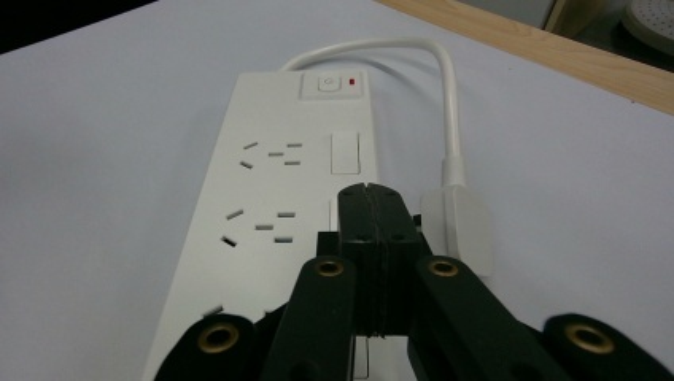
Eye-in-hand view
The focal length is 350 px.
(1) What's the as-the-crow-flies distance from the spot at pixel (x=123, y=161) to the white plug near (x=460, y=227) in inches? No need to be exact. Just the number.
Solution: 8
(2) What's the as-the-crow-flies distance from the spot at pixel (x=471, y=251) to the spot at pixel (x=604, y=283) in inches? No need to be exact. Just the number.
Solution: 3
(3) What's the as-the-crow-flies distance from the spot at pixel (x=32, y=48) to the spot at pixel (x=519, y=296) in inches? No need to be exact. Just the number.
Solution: 17
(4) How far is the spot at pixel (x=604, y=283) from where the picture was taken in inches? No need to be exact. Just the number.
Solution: 6
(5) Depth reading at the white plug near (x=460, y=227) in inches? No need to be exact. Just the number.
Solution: 5
